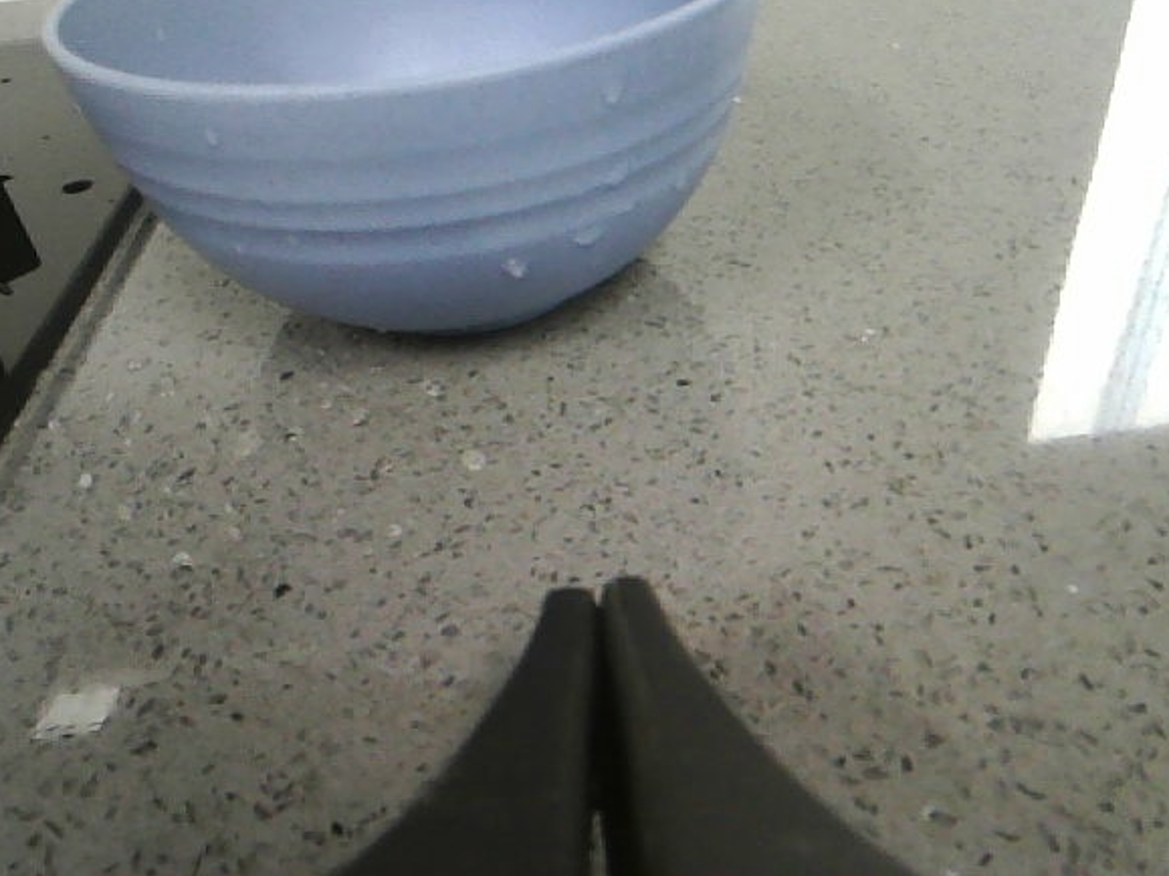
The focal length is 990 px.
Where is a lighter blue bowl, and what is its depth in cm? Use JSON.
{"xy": [418, 128], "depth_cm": 15.9}
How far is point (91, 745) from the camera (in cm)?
14.9
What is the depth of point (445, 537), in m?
0.179
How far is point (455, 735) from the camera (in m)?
0.147
